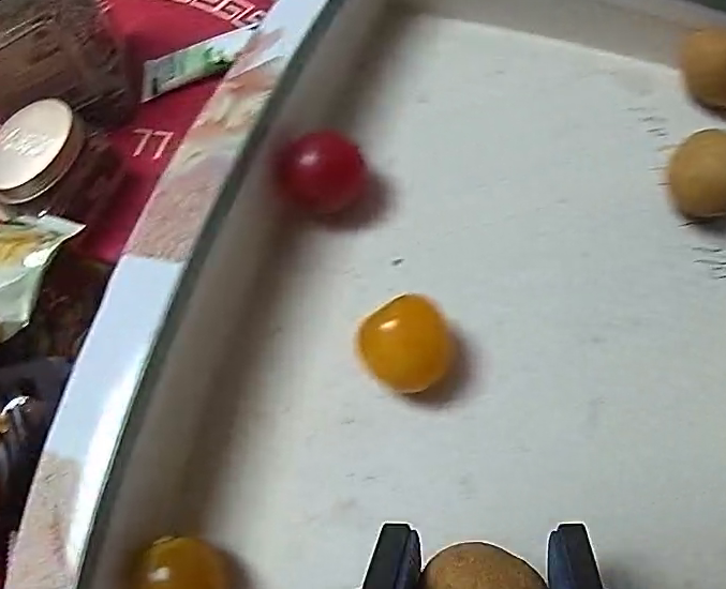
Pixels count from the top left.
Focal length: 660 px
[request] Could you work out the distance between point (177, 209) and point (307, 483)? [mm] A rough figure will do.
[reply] About 96 mm.
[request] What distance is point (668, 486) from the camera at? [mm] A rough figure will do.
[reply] About 139 mm.
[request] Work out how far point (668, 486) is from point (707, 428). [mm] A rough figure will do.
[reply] About 18 mm.
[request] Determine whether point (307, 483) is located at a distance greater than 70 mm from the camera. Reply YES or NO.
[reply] YES.
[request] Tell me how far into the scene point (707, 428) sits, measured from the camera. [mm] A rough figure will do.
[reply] About 143 mm.
